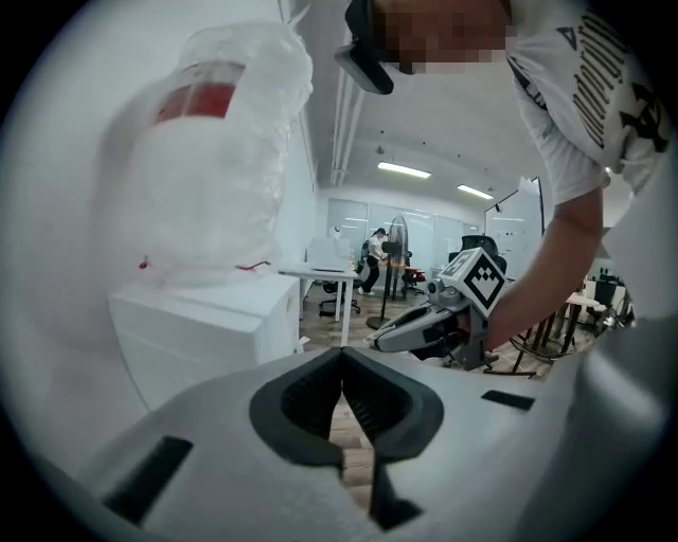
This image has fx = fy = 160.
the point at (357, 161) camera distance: 10.9 feet
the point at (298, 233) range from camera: 6.1 feet
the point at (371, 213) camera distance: 12.4 feet
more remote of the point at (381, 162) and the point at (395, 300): the point at (395, 300)
